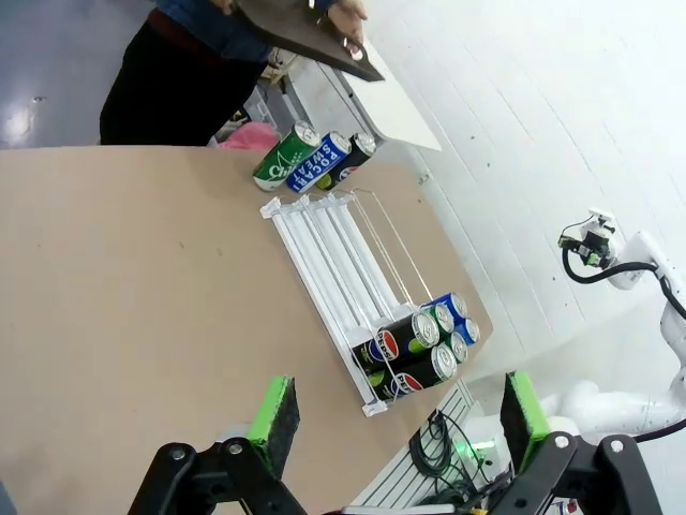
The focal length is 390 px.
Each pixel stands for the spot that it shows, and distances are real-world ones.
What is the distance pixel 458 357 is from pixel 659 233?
1.550m

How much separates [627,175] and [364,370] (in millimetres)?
1665

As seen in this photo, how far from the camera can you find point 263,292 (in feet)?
1.828

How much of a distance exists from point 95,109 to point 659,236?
8.965 feet

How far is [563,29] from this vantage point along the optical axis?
1.496 m

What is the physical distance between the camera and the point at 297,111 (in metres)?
2.755

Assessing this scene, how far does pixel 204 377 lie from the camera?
0.429 meters

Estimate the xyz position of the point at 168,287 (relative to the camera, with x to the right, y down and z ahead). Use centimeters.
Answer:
(-21.3, 3.1, 44.9)

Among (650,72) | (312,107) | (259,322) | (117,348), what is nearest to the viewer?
(117,348)

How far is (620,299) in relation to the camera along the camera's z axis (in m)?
1.533

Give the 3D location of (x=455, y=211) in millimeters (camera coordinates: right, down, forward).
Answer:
(621, -271, 2051)

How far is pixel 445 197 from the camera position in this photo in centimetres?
207.3

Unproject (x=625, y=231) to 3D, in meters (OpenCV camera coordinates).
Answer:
(1.343, -0.144, 1.488)

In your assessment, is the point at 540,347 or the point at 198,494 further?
the point at 540,347

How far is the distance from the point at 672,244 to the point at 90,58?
3069 mm

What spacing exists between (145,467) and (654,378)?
6.891 ft

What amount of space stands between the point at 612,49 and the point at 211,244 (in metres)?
2.013

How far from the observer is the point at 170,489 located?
82 millimetres

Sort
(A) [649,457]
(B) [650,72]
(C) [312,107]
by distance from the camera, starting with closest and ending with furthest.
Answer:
(B) [650,72], (A) [649,457], (C) [312,107]

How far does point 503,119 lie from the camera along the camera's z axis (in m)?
1.797

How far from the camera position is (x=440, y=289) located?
38.00 inches

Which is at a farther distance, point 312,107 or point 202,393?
point 312,107

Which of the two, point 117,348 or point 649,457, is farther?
point 649,457
